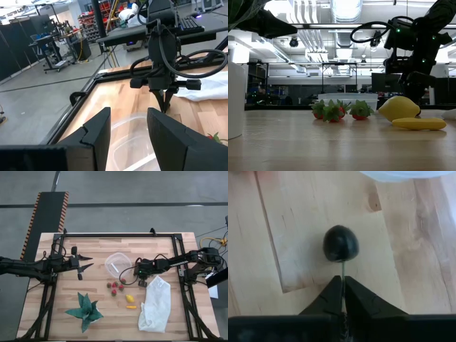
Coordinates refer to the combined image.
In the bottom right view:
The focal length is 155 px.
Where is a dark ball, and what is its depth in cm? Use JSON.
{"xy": [341, 243], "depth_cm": 10.2}
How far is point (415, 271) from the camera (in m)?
0.121
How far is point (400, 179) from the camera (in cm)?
12.0
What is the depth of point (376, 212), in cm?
11.9
